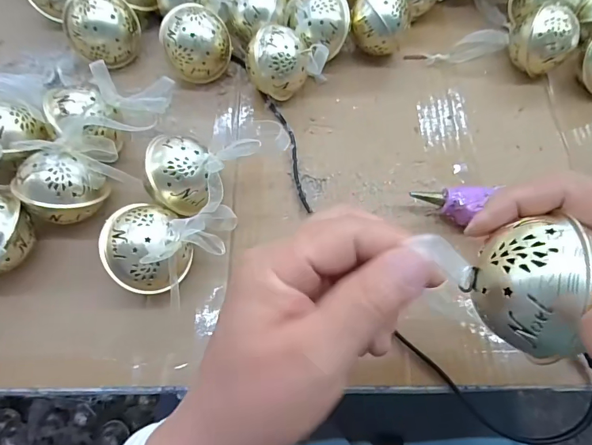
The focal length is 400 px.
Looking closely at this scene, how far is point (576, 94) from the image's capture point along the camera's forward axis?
1.233 ft

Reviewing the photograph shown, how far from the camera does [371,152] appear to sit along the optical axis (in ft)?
1.121

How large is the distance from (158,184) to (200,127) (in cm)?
9.5

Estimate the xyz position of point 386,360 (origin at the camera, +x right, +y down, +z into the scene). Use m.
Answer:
(0.061, 0.094, 0.271)

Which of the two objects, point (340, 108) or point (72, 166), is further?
point (340, 108)

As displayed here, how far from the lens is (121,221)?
0.838 ft

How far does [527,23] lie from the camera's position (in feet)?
1.152

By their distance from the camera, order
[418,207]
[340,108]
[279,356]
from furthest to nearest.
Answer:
[340,108] > [418,207] > [279,356]

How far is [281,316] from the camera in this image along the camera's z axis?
140 millimetres

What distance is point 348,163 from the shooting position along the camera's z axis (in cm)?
33.6

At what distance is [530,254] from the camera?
14.6 cm

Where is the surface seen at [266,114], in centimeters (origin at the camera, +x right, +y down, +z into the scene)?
(-2.6, -9.4, 35.0)

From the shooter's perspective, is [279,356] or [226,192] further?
[226,192]

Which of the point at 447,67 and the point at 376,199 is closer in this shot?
the point at 376,199

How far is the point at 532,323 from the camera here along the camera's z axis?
0.473 feet

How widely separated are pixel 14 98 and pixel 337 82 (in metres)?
0.260

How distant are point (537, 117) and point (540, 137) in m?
0.022

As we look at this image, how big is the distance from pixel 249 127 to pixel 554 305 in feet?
0.890

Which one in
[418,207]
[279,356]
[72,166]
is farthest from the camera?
[418,207]

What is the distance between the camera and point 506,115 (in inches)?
14.27

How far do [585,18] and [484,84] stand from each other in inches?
4.56

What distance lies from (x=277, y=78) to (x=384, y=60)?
12.3 cm

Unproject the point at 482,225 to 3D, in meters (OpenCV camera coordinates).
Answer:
(0.080, 0.001, 0.172)
